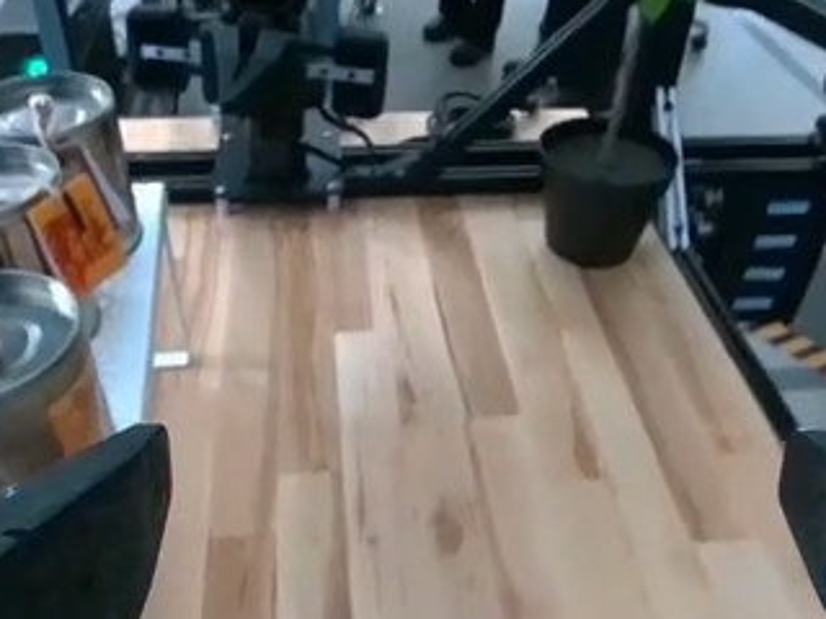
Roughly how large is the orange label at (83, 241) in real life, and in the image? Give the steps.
Real span ≈ 4.7 cm
Edge pixels: (57, 193), (104, 279)
Apparent span = sqrt((104 - 57)^2 + (279 - 193)^2) = 98 px
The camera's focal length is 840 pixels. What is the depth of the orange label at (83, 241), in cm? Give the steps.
Distance = focal length * real span / apparent span = 840 * 4.7 / 98 = 40.3 cm
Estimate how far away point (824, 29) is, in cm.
78.9
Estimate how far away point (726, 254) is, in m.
0.930
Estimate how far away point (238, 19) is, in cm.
59.5
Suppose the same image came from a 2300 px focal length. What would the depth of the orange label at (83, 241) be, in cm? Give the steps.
Distance = focal length * real span / apparent span = 2300 * 4.7 / 98 = 110.3 cm
